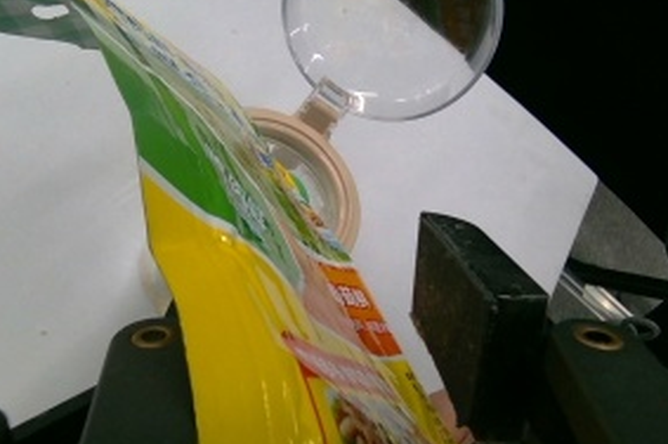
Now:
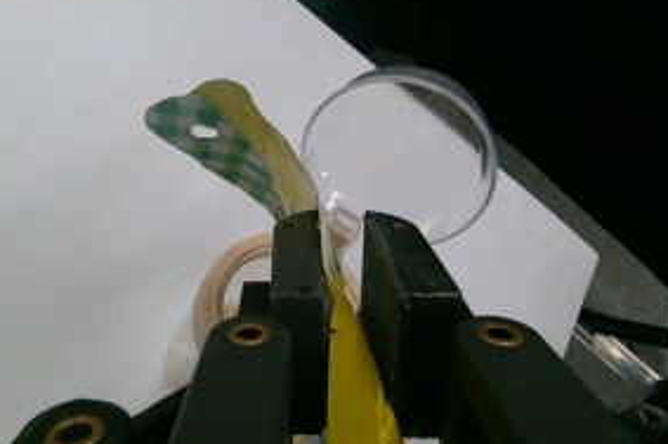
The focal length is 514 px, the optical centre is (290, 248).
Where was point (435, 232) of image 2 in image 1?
[430, 102]
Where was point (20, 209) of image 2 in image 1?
out of view
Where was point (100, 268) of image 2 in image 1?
[69, 161]
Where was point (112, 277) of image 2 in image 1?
[82, 171]
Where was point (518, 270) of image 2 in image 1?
[514, 188]
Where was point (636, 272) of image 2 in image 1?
[628, 225]
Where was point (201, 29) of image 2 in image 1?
out of view
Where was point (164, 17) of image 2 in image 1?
out of view
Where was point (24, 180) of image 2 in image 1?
out of view
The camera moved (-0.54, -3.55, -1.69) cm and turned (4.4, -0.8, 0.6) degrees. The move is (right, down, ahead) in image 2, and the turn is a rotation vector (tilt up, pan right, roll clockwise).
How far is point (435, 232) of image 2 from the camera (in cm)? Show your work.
In image 1: (430, 102)
Lens distortion: small
With the camera's turn undone = (430, 102) rotated by (-4.4, 0.8, -0.6) degrees = (434, 142)
Disparity in y = 142 - 232 = -90 px
Pixels from centre = 142 - 248 = -106 px
Depth = (focal length * move down - pixels from centre * move ahead) / disparity = (514 * (-3.55) - (-106) * (-1.69)) / (-90) = (-1824.7 - 179.14) / (-90) = -2003.84 / (-90) = 22.3 cm
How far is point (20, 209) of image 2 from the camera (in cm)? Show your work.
In image 1: out of view, so can't triangulate
Depth by eye: about 29.5 cm
